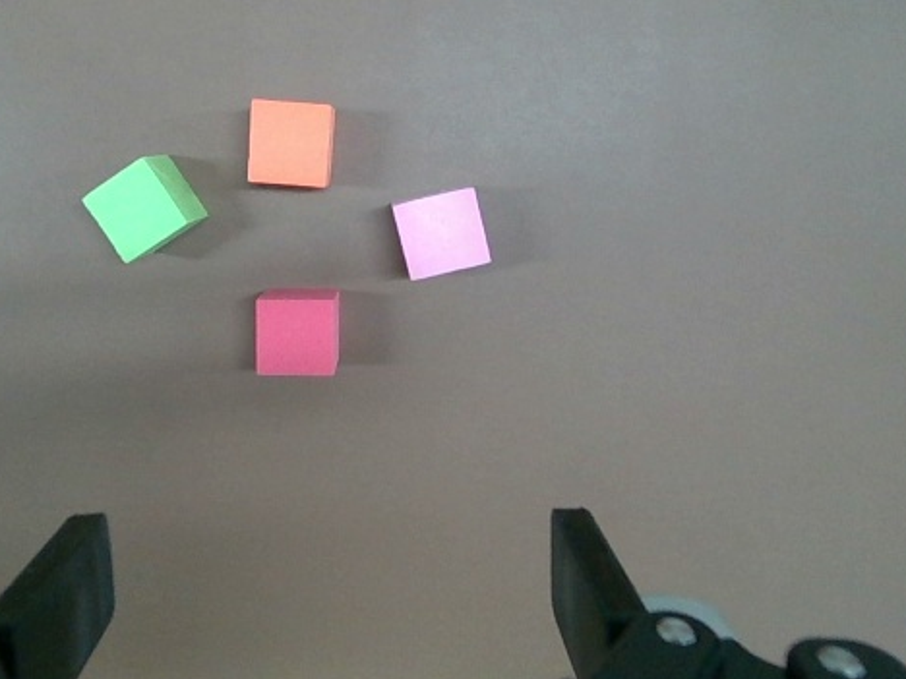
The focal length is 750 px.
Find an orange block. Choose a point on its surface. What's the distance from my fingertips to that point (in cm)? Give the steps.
Where the fingertips would meet: pixel (332, 521), depth ~ 16.4 cm
Orange block: pixel (289, 130), depth ~ 56.0 cm
Forward = object depth - fingertip depth = 56.0 - 16.4 = 39.6 cm
Right of the fingertips ~ -5.8 cm
Down from the fingertips ~ -14.8 cm
Straight-line distance = sqrt(forward**2 + right**2 + down**2) = sqrt(39.6**2 + (-5.8)**2 + (-14.8)**2) = 42.7 cm
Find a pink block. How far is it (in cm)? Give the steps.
Location: (297, 322)
Edges: (298, 291), (298, 374)
Apparent size = 374 - 291 = 83 px
True size ~ 6.4 cm
Distance = focal length * true size / apparent size = 750 * 6.4 / 83 = 57.8 cm
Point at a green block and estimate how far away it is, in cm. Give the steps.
Location: (148, 206)
Edges: (120, 171), (167, 240)
Apparent size = sqrt((167 - 120)**2 + (240 - 171)**2) = 83 px
True size ~ 6.2 cm
Distance = focal length * true size / apparent size = 750 * 6.2 / 83 = 56.0 cm
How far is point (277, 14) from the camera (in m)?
0.608
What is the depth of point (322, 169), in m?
0.563
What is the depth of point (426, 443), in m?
0.642
